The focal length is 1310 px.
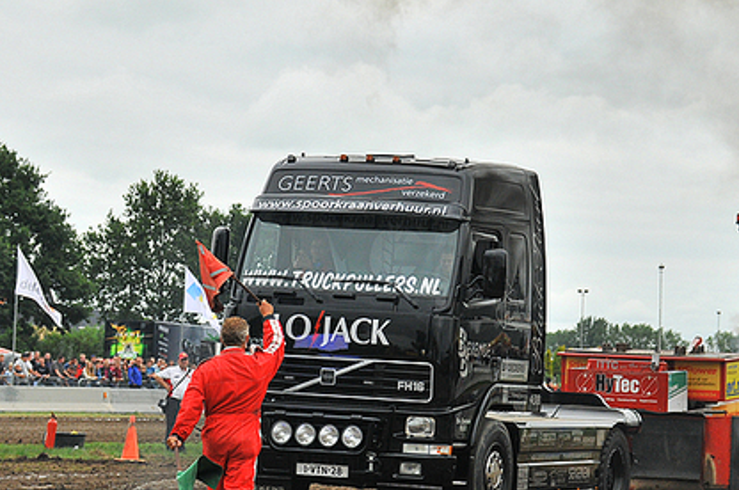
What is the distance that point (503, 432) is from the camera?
1307cm

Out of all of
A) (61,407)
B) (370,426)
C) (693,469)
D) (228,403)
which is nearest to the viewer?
(228,403)

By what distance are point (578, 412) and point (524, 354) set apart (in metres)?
1.52

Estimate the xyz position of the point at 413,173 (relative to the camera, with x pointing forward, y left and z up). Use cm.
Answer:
(1315, -44, 72)

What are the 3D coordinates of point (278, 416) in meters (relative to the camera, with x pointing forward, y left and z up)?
(12.64, 0.88, -1.66)

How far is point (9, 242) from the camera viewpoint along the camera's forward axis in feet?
261

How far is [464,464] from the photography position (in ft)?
41.0

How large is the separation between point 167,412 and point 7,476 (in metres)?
3.87

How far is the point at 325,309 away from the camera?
1251 cm

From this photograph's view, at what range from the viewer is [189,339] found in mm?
53766

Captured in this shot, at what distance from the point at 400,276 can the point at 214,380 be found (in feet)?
11.6

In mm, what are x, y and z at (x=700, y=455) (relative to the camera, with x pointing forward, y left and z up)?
(15711, -4050, -2573)

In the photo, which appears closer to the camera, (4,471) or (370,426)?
(370,426)

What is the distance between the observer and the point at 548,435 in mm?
13760

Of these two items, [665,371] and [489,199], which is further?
[665,371]

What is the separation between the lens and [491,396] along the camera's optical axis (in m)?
13.0

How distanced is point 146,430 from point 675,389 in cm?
1698

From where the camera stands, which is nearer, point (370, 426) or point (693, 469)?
point (370, 426)

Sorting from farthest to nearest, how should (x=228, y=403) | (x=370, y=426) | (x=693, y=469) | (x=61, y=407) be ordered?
(x=61, y=407)
(x=693, y=469)
(x=370, y=426)
(x=228, y=403)

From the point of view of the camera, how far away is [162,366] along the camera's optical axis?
1763 inches

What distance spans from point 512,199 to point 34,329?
67.3 meters

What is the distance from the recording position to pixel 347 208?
13.0 metres

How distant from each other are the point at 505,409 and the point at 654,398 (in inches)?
122
